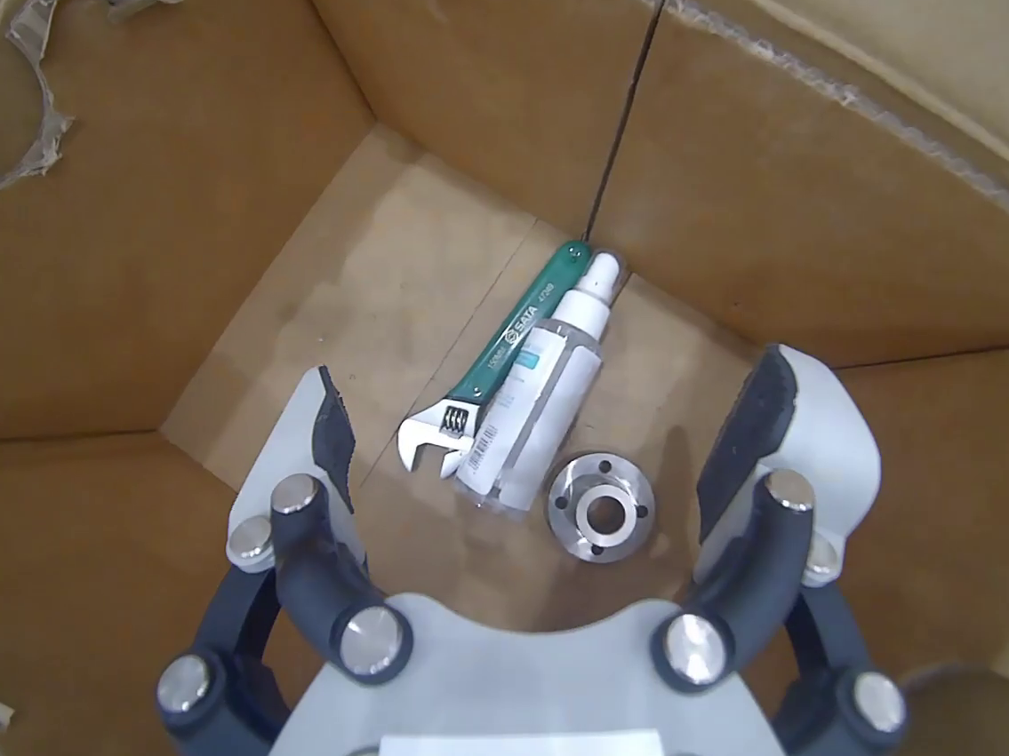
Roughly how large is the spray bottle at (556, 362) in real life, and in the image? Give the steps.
Physical size ~ 13.7 cm
Opposite edges: (485, 505), (611, 253)
Size in the image = sqrt((611 - 485)**2 + (505 - 253)**2) = 282 px
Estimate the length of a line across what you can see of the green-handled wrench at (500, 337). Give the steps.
Physical size ~ 12.9 cm
Opposite edges: (430, 443), (562, 245)
Size in the image = sqrt((562 - 430)**2 + (443 - 245)**2) = 238 px
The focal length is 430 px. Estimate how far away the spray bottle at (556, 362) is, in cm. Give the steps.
Distance = focal length * physical size / size in the image = 430 * 13.7 / 282 = 20.9 cm
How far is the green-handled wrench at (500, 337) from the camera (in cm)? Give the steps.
Distance = focal length * physical size / size in the image = 430 * 12.9 / 238 = 23.3 cm
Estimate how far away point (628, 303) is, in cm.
23.9
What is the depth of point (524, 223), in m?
0.25
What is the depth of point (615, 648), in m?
0.06
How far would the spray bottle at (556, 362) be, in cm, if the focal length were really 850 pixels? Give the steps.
Distance = focal length * physical size / size in the image = 850 * 13.7 / 282 = 41.3 cm
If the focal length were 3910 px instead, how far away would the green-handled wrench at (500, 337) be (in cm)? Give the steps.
Distance = focal length * physical size / size in the image = 3910 * 12.9 / 238 = 211.9 cm
